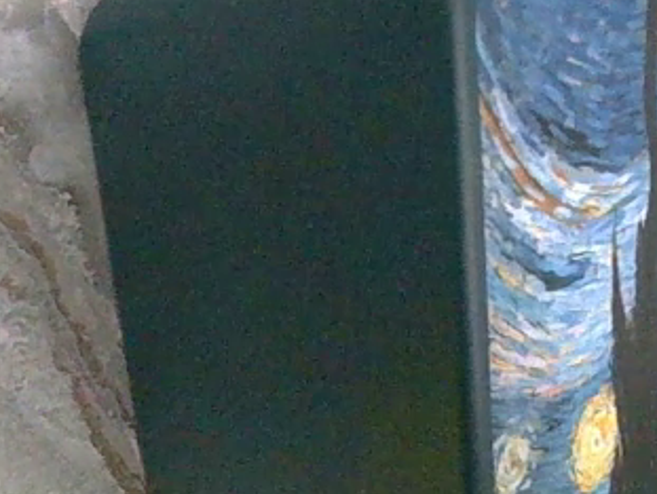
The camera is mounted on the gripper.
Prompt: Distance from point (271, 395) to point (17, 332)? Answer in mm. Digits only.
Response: 44

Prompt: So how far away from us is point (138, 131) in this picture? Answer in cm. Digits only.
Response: 11.0

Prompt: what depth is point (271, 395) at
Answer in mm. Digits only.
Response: 99

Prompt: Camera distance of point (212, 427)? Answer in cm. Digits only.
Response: 11.3

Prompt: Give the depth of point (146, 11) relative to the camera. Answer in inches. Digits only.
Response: 4.1

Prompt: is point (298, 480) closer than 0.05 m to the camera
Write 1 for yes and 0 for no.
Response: 0

